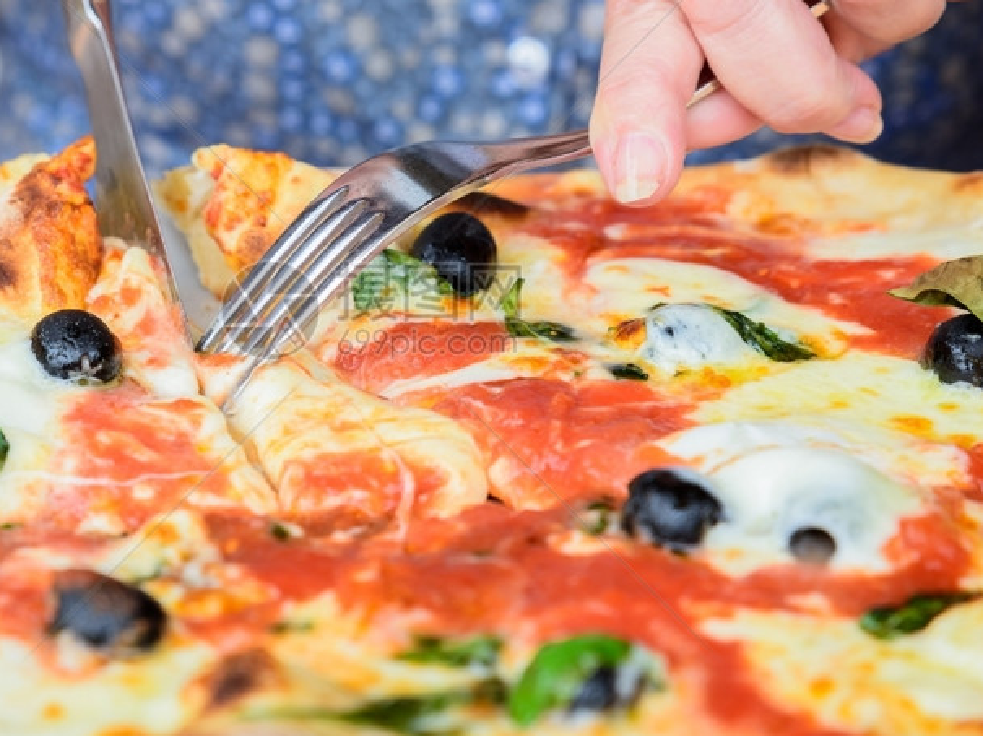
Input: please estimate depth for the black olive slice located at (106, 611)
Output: It's roughly 389 millimeters from the lens.
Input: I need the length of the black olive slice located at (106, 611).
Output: Approximately 19 millimeters.
